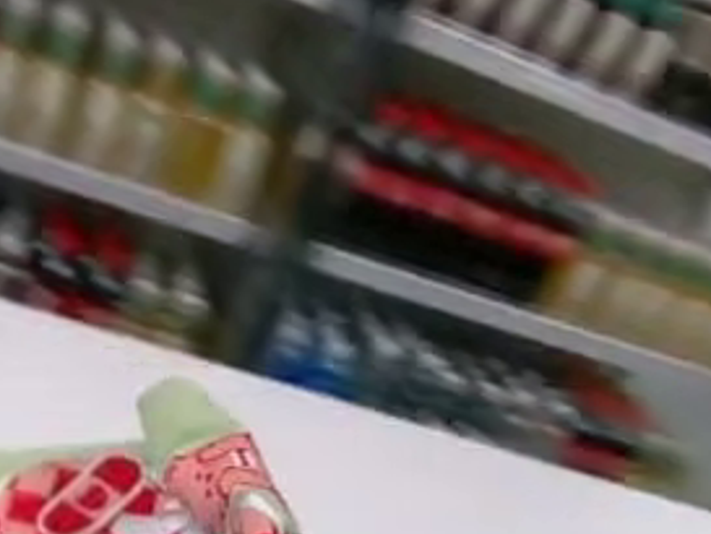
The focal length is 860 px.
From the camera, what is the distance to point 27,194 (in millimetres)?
1412

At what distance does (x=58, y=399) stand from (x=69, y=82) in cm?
84.3

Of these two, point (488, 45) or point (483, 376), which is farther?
point (483, 376)

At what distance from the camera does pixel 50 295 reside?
1.28 metres

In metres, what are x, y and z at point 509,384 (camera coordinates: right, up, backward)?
(0.274, -0.218, -1.636)

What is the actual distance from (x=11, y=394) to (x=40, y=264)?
34.12 inches

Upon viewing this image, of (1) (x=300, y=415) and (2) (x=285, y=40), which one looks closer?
(1) (x=300, y=415)

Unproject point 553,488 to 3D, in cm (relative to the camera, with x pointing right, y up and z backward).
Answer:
(14.5, -16.7, -66.4)

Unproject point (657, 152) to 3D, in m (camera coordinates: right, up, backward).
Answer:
(0.583, 0.219, -1.853)

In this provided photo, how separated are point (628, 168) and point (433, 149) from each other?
0.61m

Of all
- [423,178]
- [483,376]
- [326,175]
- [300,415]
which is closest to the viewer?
[300,415]

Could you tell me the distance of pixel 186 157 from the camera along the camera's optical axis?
1.29 meters

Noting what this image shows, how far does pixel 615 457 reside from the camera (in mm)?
1648

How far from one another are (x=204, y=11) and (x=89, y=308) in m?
0.56

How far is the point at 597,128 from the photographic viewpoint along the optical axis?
69.74 inches

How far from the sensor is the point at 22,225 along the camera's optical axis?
1323mm

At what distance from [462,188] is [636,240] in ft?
1.08

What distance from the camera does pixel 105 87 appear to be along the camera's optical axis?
48.26 inches

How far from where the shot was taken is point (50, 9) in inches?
47.77

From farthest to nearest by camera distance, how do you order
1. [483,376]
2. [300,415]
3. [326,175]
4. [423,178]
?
[483,376], [423,178], [326,175], [300,415]

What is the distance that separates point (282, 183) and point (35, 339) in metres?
0.76

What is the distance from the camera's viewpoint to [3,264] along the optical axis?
4.077 ft

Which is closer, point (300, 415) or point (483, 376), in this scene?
point (300, 415)
